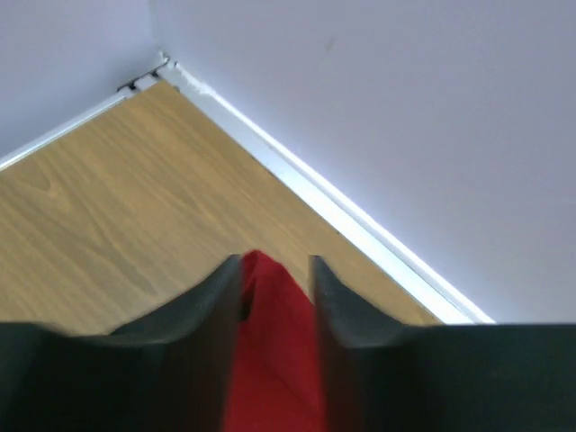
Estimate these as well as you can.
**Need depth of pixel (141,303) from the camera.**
Roughly 27.5 cm.

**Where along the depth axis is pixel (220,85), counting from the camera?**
Roughly 36.6 cm.

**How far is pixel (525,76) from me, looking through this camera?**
Roughly 17.1 cm.

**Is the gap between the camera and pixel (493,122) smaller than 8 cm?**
No.

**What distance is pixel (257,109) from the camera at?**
Roughly 34.6 cm.

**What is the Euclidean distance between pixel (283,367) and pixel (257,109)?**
Roughly 23.6 cm.

